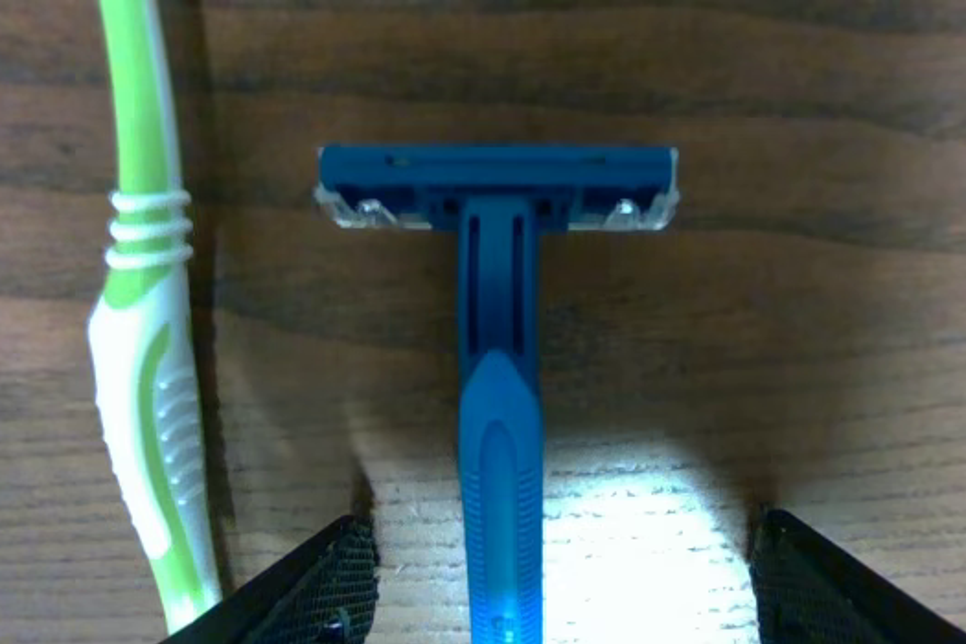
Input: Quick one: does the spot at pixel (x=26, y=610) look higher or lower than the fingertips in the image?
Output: Lower.
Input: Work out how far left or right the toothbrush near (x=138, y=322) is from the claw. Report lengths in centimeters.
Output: Left by 4.9 centimeters.
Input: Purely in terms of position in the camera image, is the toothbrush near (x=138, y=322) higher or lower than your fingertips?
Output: Higher.
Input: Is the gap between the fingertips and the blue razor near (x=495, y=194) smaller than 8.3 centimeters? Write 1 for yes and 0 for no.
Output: 1
